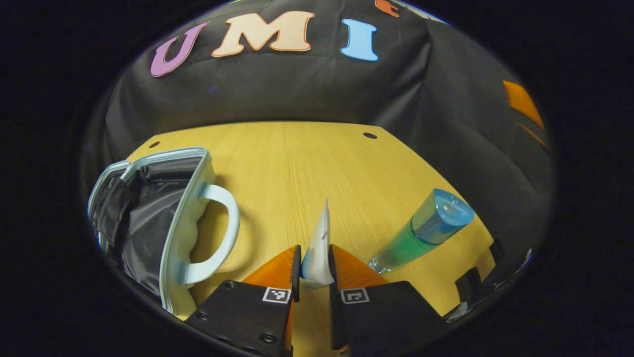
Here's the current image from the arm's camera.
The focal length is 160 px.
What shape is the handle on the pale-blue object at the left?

A curved loop

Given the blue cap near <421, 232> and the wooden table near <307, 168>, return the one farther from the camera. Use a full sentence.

Between the blue cap near <421, 232> and the wooden table near <307, 168>, the more distant from the lens is the wooden table.

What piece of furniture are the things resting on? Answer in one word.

Table

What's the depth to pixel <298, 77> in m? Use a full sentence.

Seen from the camera, pixel <298, 77> lies at a depth of 0.443 m.

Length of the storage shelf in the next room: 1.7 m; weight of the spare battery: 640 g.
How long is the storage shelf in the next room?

The storage shelf in the next room is 1.7 m long.

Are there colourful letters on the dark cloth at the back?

Yes, there are colourful letters on the dark cloth.

